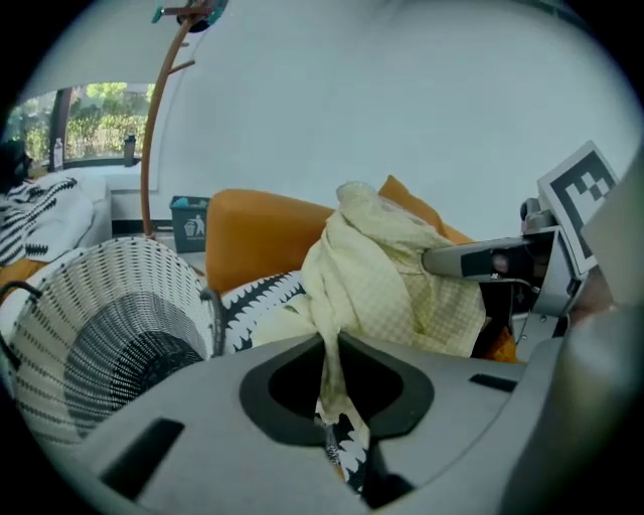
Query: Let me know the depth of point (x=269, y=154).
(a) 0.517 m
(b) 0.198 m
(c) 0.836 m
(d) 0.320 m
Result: c
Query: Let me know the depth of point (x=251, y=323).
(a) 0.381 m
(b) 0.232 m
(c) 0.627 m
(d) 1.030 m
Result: b
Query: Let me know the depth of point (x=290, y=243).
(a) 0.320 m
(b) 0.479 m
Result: a
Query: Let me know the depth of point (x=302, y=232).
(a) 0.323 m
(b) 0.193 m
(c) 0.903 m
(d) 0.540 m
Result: a
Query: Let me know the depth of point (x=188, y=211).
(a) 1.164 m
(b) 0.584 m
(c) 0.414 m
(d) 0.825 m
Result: b
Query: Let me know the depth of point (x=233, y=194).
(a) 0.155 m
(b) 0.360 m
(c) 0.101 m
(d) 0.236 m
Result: d
